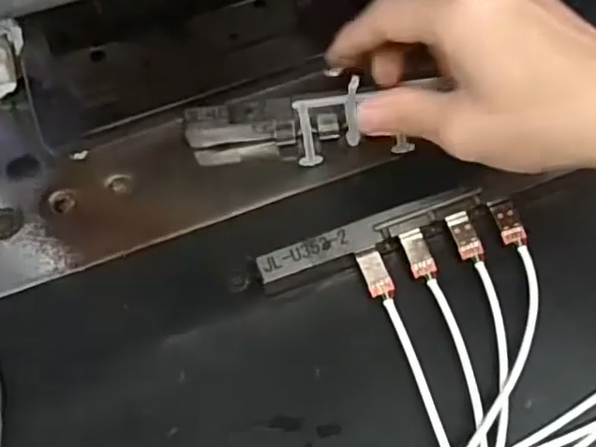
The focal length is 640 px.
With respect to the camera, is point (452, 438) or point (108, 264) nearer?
point (452, 438)

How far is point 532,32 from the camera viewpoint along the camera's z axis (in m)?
0.233

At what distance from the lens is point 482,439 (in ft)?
0.887

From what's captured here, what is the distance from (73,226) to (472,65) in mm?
223

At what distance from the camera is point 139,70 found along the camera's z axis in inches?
14.32

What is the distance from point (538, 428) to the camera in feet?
0.912

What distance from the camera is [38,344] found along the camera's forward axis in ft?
1.072

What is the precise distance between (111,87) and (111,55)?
1.7 centimetres

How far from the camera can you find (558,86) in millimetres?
235

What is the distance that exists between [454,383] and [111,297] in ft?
0.572

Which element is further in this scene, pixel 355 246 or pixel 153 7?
pixel 153 7

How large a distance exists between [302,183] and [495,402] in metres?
0.152

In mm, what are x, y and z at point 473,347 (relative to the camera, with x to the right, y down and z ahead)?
(83, 58, 290)

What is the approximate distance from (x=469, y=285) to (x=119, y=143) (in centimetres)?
20.6

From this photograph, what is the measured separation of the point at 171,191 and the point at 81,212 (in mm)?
48

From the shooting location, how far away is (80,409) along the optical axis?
1.035 ft

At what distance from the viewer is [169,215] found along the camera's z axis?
35.1 centimetres

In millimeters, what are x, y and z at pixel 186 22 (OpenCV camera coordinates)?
(-59, -109, 360)

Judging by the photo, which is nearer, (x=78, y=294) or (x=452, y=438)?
(x=452, y=438)

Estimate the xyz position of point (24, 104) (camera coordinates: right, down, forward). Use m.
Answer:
(-0.152, -0.067, 0.387)

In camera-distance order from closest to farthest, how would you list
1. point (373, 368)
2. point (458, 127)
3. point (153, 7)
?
point (458, 127) < point (373, 368) < point (153, 7)

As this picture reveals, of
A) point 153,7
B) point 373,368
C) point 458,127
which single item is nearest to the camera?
point 458,127

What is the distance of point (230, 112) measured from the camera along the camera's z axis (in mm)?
352
